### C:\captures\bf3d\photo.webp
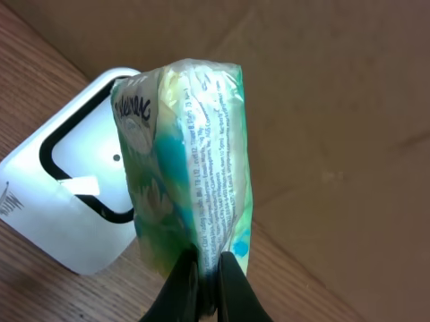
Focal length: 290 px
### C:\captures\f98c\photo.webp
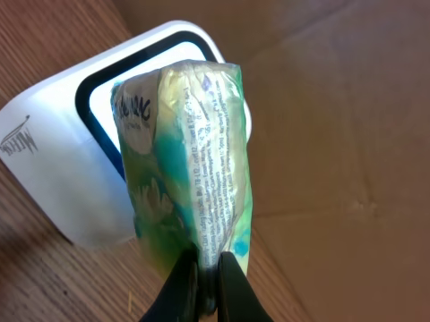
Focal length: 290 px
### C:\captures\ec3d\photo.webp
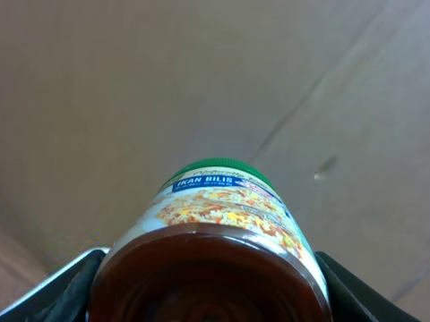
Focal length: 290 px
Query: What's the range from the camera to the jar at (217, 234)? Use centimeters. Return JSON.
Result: {"estimate_cm": 6.6}
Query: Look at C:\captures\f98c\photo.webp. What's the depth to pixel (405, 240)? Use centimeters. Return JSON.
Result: {"estimate_cm": 22.9}
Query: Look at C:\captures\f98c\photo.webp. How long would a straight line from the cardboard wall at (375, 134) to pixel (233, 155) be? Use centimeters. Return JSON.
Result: {"estimate_cm": 15.1}
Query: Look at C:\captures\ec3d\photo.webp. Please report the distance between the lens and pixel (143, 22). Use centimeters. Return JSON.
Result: {"estimate_cm": 23.4}
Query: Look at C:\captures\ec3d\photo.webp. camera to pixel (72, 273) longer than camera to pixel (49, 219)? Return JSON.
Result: {"estimate": false}
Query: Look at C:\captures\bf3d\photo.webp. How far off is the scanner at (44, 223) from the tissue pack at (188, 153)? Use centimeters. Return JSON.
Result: {"estimate_cm": 14.4}
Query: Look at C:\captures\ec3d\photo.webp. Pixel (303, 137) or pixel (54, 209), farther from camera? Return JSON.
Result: {"estimate": "pixel (54, 209)"}
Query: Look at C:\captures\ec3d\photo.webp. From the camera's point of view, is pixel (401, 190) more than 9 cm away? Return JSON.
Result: {"estimate": true}
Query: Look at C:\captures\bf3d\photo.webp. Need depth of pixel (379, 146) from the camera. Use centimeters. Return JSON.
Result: {"estimate_cm": 21.2}
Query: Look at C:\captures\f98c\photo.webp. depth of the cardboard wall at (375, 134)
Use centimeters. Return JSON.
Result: {"estimate_cm": 19.6}
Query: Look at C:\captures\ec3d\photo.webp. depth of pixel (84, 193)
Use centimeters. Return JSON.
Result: {"estimate_cm": 25.7}
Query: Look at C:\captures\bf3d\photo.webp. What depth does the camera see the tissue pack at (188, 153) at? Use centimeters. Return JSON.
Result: {"estimate_cm": 7.9}
